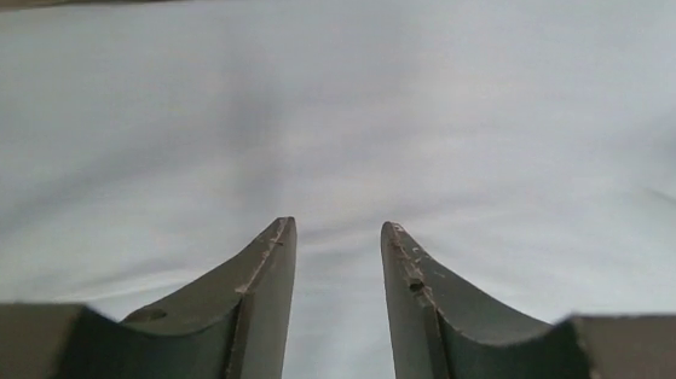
Depth of the cloth located at (507,115) from the viewer? Report lengths in centimeters.
Answer: approx. 26.2 centimetres
Sideways adjustment for the cloth located at (507,115)? Report lengths in centimeters.
Answer: right 9.2 centimetres
